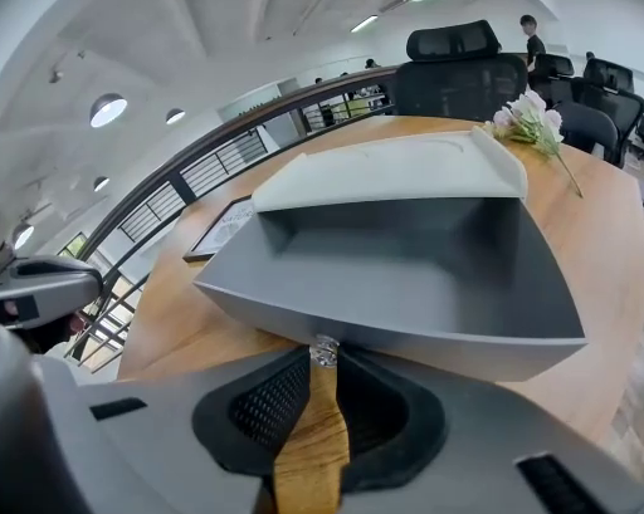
<question>How far apart, point to point, are the spot at pixel <399, 176> and the spot at pixel <367, 101>? [mm] Number only.</question>
<answer>3921</answer>
<question>What's the 3D distance the spot at pixel <369, 210> to the drawer @ <400, 273>? [mm] Number only.</question>
<answer>76</answer>
<question>What is the depth separation between the drawer @ <400, 273> and the spot at pixel <459, 127>, the farther of the two? [mm] Number only.</question>
<answer>247</answer>
<question>What's the length of the vector from the spot at pixel <409, 236> to the spot at pixel <248, 146>? [mm] Number only.</question>
<answer>6591</answer>
<question>The spot at pixel <367, 101> — depth? [mm] Number only.</question>
<answer>2814</answer>
<question>For the spot at pixel <399, 176> and the spot at pixel <409, 236>, which is farther from the camera?</question>
<answer>spot at pixel <409, 236></answer>
<question>For this image, determine the depth of the spot at pixel <248, 146>. [mm] Number only.</question>
<answer>5255</answer>
<question>How far away from the viewer does the spot at pixel <322, 216> sit? [mm] Number only.</question>
<answer>216</answer>
